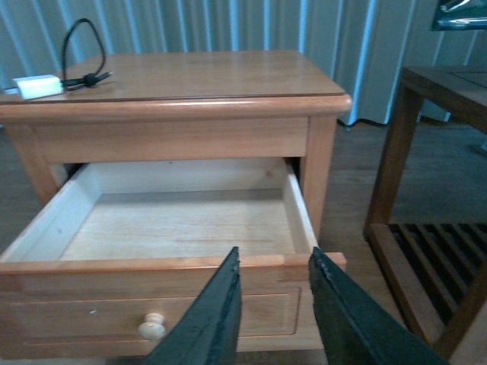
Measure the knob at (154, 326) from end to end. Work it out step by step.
True size ≈ 2.2 cm
Opposite edges: (139, 326), (163, 326)
Size in the image = 163 − 139 = 24 px
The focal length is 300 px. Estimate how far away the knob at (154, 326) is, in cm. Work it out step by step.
Distance = focal length × true size / size in the image = 300 × 2.2 / 24 = 27.5 cm
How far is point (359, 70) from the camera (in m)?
1.562
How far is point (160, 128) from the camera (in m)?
0.405
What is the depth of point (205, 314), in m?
0.067
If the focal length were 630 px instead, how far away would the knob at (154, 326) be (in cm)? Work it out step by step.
Distance = focal length × true size / size in the image = 630 × 2.2 / 24 = 57.8 cm
